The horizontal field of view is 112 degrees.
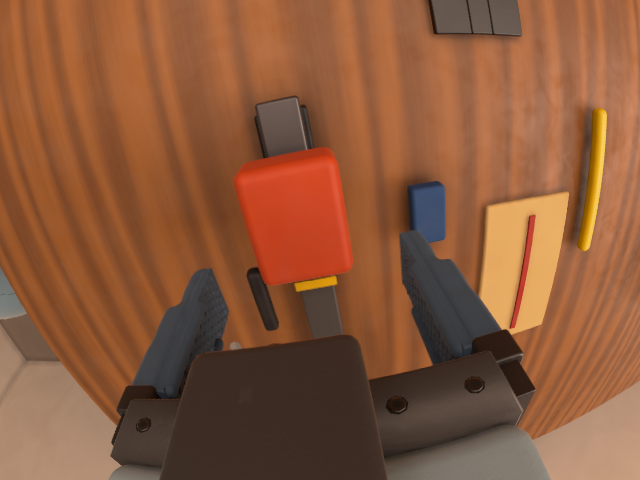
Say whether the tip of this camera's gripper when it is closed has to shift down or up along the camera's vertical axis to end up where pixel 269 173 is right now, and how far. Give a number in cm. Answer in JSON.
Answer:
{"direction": "up", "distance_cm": 5.9}

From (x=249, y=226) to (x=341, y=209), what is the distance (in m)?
0.063

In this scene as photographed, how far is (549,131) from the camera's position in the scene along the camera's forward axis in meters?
0.290

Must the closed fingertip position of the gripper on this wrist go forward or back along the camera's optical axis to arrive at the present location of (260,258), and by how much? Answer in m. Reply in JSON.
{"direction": "forward", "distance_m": 0.070}

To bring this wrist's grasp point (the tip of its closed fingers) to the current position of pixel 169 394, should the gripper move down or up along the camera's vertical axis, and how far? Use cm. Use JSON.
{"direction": "down", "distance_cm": 3.2}

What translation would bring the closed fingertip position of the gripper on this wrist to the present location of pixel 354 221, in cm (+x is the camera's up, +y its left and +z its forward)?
(3.6, -4.0, 17.0)

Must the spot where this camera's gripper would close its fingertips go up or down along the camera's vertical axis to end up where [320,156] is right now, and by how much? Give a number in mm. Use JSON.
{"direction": "up", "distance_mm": 70}

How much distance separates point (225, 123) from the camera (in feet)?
0.904

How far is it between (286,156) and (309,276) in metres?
0.087

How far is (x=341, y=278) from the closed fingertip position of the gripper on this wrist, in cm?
20.4

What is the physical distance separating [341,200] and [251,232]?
64 millimetres

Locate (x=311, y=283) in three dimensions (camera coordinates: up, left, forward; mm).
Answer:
(-41, 8, 307)

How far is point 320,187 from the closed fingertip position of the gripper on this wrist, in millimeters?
70

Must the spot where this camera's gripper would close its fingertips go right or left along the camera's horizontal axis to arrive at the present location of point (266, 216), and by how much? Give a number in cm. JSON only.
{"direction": "left", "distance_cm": 3.0}

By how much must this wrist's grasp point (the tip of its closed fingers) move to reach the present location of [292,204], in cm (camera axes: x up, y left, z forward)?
(4.0, 1.2, 5.3)

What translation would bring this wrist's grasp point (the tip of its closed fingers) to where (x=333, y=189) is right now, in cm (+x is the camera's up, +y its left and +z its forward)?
(4.9, -1.4, 5.0)

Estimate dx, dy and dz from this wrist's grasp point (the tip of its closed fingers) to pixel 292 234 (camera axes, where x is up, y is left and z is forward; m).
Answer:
(0.021, 0.013, 0.062)

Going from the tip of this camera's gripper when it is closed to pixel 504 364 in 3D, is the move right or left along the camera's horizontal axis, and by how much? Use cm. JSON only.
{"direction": "right", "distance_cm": 5.5}

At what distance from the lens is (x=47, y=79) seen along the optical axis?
9.06 inches

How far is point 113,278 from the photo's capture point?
342mm
